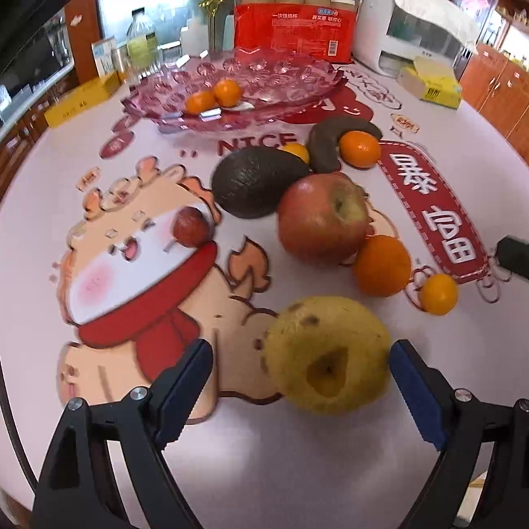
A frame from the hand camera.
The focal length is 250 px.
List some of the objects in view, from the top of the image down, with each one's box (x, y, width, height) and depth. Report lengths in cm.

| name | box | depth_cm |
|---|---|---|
| pink glass fruit plate | [122, 48, 223, 84] | 29.8 |
| orange tangerine | [213, 79, 30, 28] | 25.1 |
| orange tangerine | [185, 90, 31, 25] | 24.1 |
| dark green avocado | [306, 116, 77, 57] | 22.9 |
| orange tangerine | [339, 131, 42, 38] | 22.6 |
| dark green avocado | [211, 146, 99, 73] | 17.0 |
| red apple | [278, 173, 90, 92] | 15.0 |
| red apple | [172, 206, 39, 42] | 17.0 |
| orange tangerine | [352, 235, 60, 62] | 16.1 |

